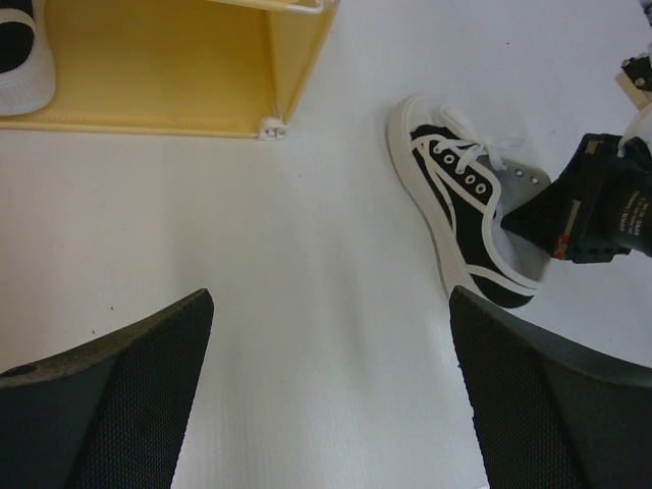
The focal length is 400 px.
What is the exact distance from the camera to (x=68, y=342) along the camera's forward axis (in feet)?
0.943

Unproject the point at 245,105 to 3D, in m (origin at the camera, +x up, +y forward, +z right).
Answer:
(0.138, 0.390, -0.085)

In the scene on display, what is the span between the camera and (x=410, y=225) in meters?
0.413

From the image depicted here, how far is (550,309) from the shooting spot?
1.439 ft

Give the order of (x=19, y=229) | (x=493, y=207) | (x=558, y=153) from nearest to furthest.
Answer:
1. (x=19, y=229)
2. (x=493, y=207)
3. (x=558, y=153)

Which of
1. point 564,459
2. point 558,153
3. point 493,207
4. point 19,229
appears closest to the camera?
point 564,459

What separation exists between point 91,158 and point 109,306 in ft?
0.418

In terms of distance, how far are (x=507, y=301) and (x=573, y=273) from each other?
0.168 m

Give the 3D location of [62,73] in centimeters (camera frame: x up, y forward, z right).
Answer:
(15.0, 34.2, -23.3)

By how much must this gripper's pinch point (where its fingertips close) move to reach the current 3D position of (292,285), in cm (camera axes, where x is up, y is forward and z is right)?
(-1.6, 20.5, -3.3)

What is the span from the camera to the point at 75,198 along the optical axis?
1.048 feet

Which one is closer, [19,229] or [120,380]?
[120,380]

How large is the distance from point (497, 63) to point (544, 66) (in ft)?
0.292

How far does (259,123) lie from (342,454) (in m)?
0.302

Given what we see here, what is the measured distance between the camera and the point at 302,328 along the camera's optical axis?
0.345 meters

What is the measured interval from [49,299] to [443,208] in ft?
1.114

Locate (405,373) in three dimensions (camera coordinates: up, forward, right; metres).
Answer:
(-0.115, 0.362, 0.068)

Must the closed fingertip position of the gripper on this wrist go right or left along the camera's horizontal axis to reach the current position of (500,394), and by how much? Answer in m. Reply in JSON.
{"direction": "right", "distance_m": 0.046}

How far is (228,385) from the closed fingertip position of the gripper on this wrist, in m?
0.203

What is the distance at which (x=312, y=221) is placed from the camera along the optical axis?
380mm

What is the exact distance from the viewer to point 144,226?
33.0cm

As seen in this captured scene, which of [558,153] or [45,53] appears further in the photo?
[558,153]

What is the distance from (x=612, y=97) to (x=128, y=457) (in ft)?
2.483

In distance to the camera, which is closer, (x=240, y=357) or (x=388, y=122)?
(x=240, y=357)

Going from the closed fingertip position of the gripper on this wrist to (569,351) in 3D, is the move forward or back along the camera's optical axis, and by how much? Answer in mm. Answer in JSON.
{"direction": "back", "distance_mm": 63}

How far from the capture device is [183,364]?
0.120m

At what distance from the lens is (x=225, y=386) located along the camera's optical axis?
0.312 meters
